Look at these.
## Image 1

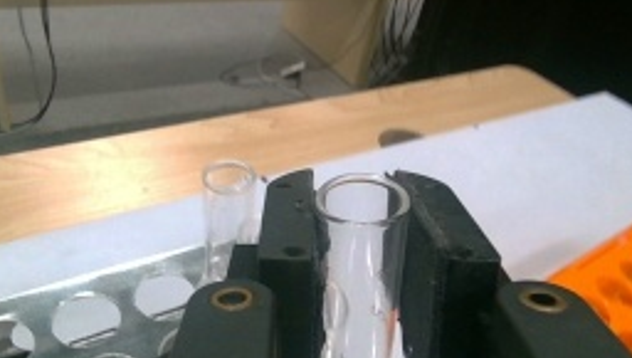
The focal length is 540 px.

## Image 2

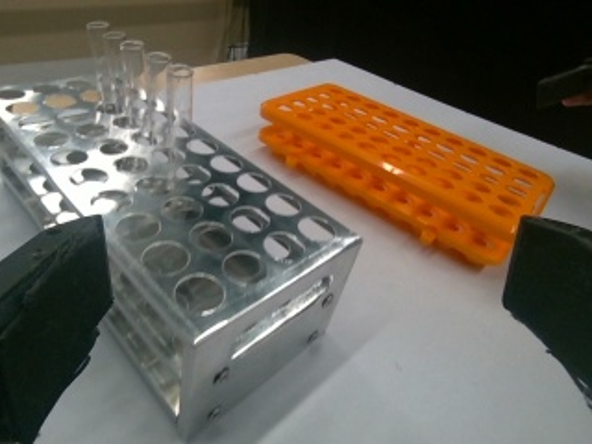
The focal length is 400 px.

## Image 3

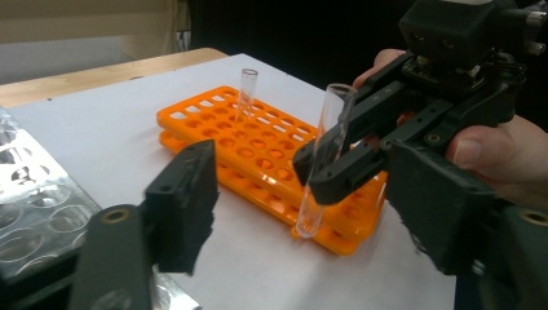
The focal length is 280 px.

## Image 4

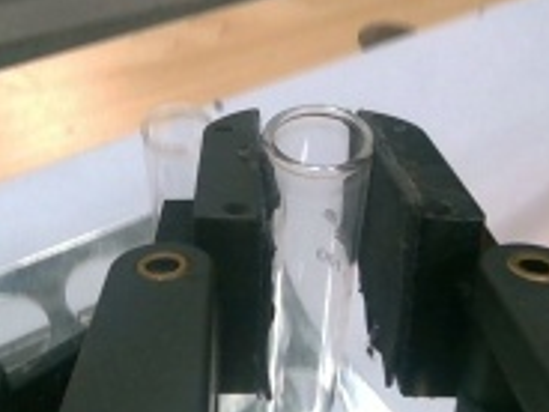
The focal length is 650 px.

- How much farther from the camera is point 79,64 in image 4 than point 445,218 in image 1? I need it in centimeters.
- 27.2 cm
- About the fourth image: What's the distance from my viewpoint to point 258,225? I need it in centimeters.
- 8.0 cm
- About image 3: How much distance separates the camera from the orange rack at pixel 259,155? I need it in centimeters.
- 27.6 cm
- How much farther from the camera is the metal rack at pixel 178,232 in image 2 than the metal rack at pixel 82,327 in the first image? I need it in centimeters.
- 2.8 cm
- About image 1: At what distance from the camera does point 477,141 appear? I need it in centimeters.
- 42.5 cm
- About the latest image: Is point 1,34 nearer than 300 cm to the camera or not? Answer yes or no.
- Yes
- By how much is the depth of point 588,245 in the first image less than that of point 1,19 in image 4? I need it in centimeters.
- 119.5 cm
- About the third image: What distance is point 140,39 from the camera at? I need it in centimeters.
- 181.3 cm
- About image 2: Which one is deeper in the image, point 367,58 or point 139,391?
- Point 367,58
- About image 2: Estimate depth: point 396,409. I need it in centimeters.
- 21.3 cm
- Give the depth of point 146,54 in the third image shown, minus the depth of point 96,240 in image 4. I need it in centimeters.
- 160.3 cm
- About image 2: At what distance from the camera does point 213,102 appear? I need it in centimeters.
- 47.6 cm
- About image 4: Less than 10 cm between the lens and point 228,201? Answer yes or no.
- Yes
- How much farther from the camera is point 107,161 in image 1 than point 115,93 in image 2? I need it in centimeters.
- 8.0 cm
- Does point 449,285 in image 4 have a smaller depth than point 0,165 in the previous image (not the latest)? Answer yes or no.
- Yes
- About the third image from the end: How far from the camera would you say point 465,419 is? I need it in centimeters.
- 21.7 cm
